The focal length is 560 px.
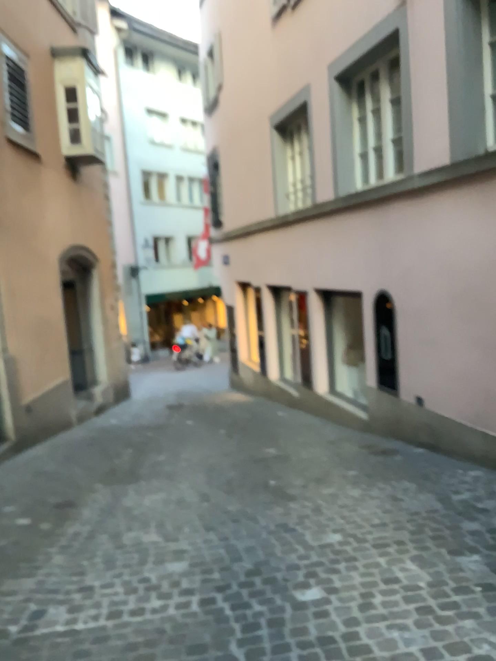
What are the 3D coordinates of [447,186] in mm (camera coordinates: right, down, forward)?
(1600, -1099, 4473)

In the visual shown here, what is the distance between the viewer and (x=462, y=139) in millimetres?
4340

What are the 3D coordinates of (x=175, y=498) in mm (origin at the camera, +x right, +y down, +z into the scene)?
(-561, 1380, 4406)

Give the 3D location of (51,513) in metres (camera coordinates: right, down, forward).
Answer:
(-1.50, 1.46, 4.28)

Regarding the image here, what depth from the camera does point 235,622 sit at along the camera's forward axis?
8.10 feet

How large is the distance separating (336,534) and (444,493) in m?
1.01

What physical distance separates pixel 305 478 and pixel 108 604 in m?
2.18

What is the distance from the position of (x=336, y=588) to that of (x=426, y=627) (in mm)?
505

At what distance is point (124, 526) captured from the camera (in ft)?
12.8

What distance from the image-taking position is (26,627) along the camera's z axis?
2.67m

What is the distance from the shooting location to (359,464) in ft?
15.9

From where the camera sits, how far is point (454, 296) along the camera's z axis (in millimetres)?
4637

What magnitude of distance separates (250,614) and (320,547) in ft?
2.50

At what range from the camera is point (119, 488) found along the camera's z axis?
15.8 feet

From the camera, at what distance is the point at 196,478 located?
16.2 ft

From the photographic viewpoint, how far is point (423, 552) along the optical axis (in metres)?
2.93

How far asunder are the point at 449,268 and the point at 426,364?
0.88 meters
